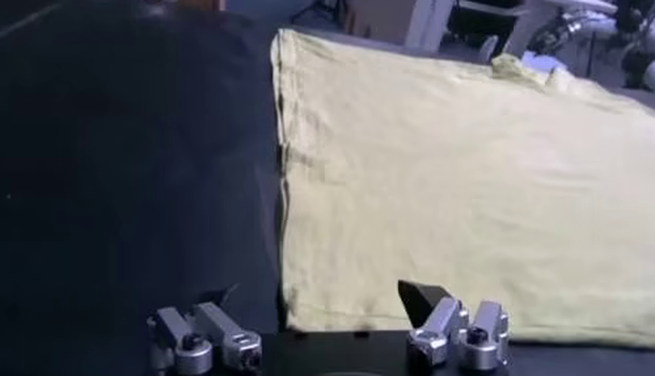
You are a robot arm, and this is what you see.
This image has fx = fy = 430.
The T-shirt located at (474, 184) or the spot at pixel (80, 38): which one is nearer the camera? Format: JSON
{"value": "T-shirt located at (474, 184)"}
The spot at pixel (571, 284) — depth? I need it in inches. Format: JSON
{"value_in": 12.2}
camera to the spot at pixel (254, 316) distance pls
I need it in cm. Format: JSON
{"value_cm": 23.7}
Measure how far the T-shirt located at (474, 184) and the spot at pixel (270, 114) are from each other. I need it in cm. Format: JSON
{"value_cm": 20.0}
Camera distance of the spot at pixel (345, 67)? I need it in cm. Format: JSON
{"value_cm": 54.1}
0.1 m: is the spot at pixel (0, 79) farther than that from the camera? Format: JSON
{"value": true}
